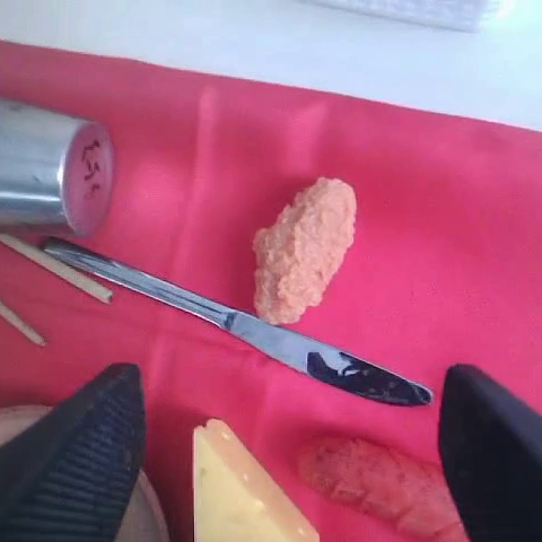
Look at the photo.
the red cloth at (501,253) L/R = right
the red cloth at (501,253) distance along gripper axis (m) = 0.128
